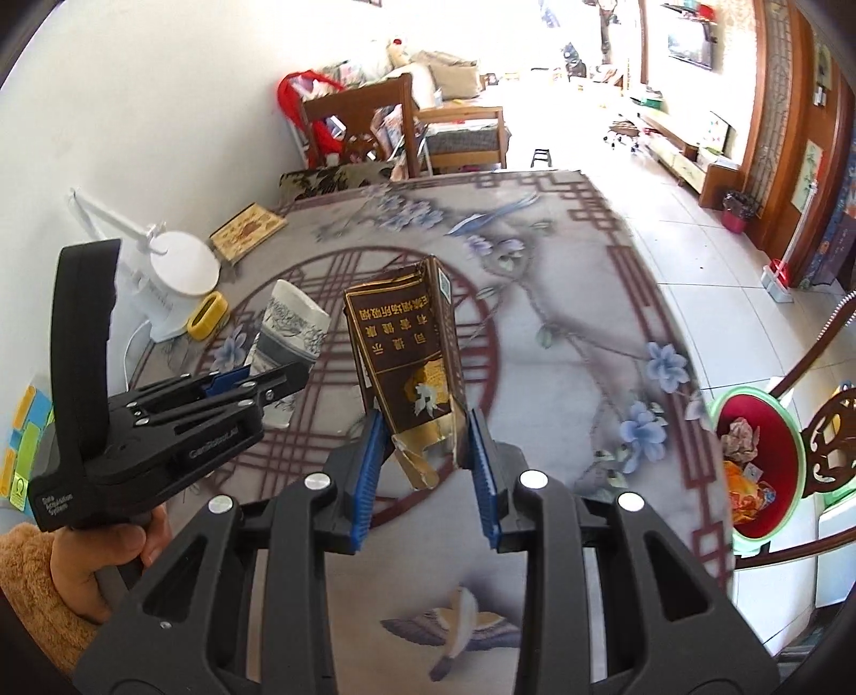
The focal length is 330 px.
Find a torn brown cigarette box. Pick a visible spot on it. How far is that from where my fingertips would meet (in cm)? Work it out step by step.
Where the fingertips would meet: at (428, 426), depth ≈ 12.9 cm
Torn brown cigarette box: at (399, 315), depth ≈ 13.3 cm
Ahead = object depth − fingertip depth = 13.3 − 12.9 = 0.4 cm
Right of the fingertips ≈ -1.2 cm
Down from the fingertips ≈ -4.5 cm
Total distance = √(ahead² + right² + down²) = √(0.4² + (-1.2)² + (-4.5)²) = 4.7 cm
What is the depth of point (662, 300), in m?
0.35
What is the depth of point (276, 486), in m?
0.29
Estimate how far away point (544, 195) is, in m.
0.54
